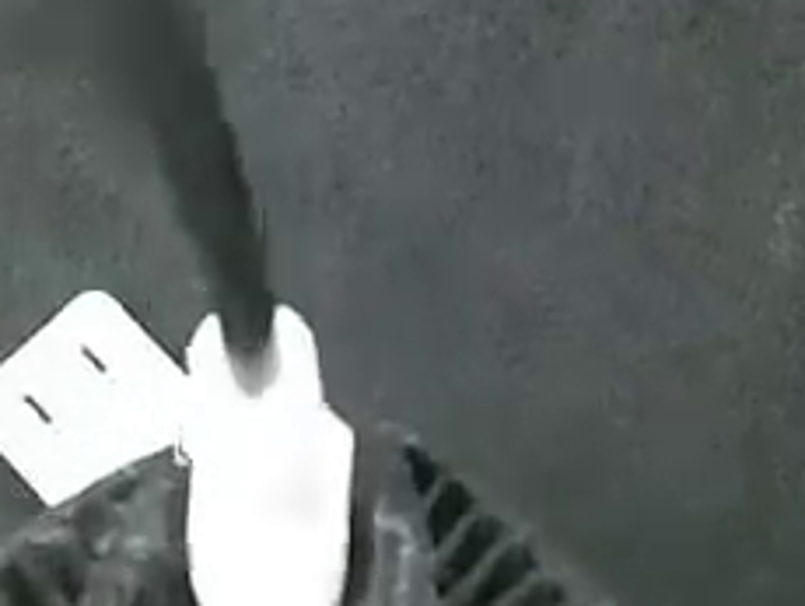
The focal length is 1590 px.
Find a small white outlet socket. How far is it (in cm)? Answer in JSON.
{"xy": [78, 390], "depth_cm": 27.0}
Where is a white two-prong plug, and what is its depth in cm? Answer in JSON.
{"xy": [264, 541], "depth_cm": 12.3}
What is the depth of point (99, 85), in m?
0.279
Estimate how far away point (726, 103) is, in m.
0.285
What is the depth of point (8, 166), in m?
0.276
